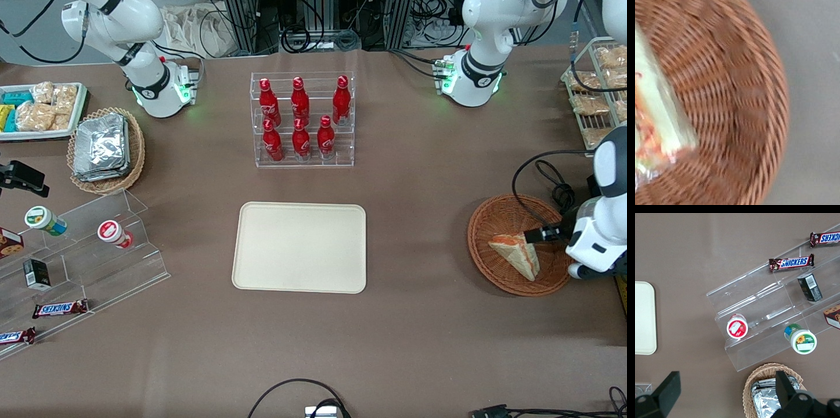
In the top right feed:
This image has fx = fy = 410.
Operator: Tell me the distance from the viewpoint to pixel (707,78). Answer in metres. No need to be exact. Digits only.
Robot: 0.35
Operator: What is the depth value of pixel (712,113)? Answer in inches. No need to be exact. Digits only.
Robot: 14
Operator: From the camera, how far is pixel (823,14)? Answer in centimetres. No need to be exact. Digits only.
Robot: 36
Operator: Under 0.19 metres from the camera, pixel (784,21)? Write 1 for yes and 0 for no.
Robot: 0
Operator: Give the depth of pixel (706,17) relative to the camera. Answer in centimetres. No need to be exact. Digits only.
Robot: 33
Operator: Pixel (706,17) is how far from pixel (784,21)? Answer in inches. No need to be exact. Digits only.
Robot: 3
